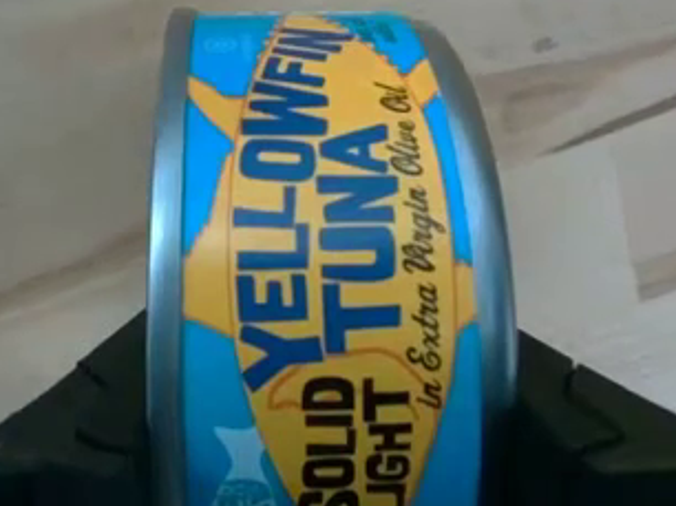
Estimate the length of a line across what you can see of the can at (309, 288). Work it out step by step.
Actual span ≈ 3.4 cm
Opposite edges: (149, 288), (511, 288)
Span in the image = 511 − 149 = 362 px
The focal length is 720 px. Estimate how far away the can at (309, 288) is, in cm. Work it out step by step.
Distance = focal length × actual span / span in the image = 720 × 3.4 / 362 = 6.8 cm
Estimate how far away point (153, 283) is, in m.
0.065
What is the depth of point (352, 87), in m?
0.074
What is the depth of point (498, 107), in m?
0.146
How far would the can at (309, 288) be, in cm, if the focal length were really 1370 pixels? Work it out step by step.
Distance = focal length × actual span / span in the image = 1370 × 3.4 / 362 = 12.9 cm
